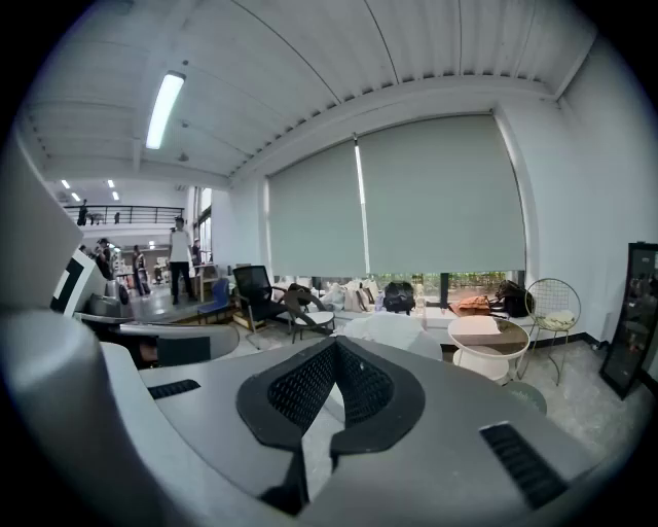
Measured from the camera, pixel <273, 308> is 181 centimeters away.
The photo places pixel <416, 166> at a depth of 139 centimeters.
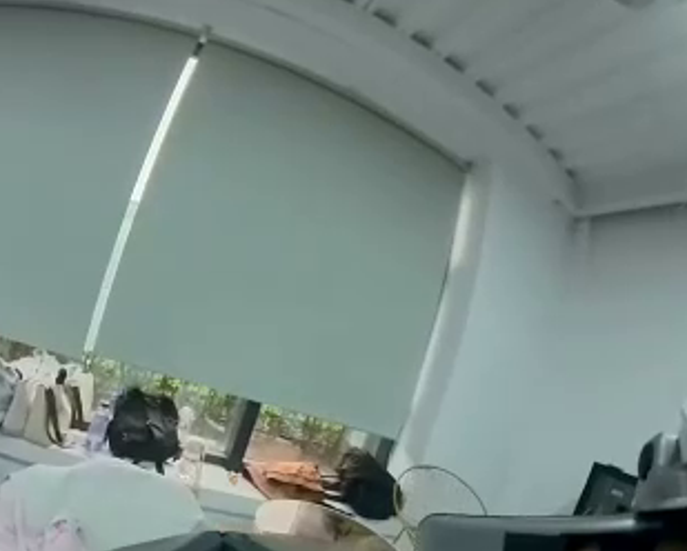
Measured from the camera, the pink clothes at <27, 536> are 40 centimeters away.
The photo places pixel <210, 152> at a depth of 155 centimeters.
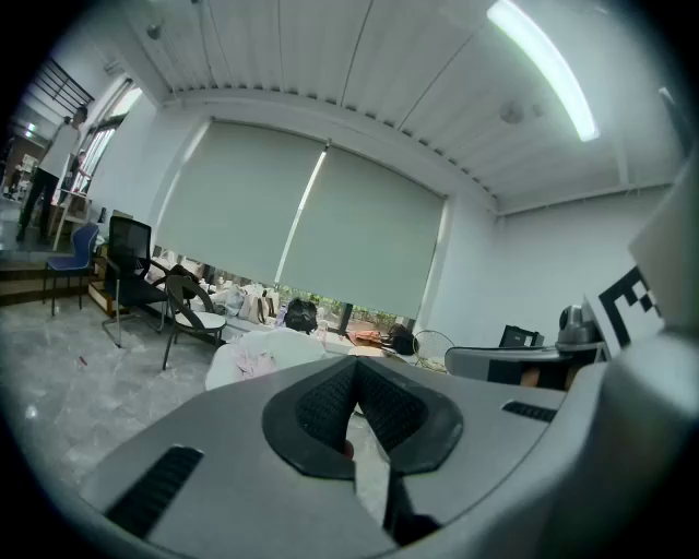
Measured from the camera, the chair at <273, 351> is 109 centimeters away.
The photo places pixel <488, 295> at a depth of 201 centimeters.
